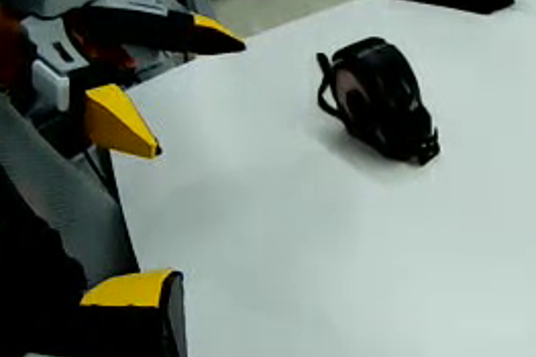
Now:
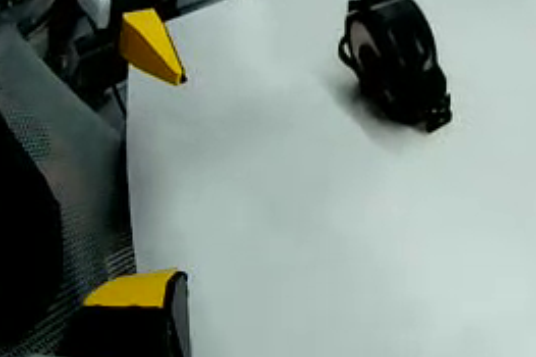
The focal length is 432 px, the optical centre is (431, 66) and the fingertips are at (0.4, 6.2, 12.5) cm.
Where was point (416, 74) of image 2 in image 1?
[405, 114]
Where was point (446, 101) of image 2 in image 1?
[433, 135]
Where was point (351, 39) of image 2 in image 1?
[337, 88]
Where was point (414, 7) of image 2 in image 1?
[396, 51]
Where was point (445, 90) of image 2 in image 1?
[431, 126]
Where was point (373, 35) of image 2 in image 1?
[362, 81]
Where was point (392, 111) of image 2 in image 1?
[385, 149]
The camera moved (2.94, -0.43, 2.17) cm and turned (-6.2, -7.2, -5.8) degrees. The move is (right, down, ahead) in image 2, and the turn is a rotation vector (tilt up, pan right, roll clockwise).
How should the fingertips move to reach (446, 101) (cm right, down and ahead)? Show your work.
Same point in image 1: (433, 135)
Lens distortion: small
Without the rotation = (433, 135) rotated by (6.2, 7.2, 5.8) degrees = (483, 91)
Shift in x = 483 − 446 = 37 px
Pixels from centre = 483 − 431 = 52 px
Depth = (focal length × move right − pixels from centre × move ahead) / shift = (432 × 2.94 − 52 × 2.17) / 37 = (1270.08 − 112.84) / 37 = 1157.24 / 37 = 31.3 cm
Right of the camera = (x − centre x) × depth / focal length = (446 − 431) × 31.3 / 432 = 1.1 cm
Down from the camera = (y − centre y) × depth / focal length = (101 − 66) × 31.3 / 432 = 2.5 cm
From the fingertips = (right, down, depth) − fingertips = (1.1, 2.5, 31.3) − (0.4, 6.2, 12.5) = (0.7, -3.7, 18.8) cm
Is that point where the fingertips would close? no
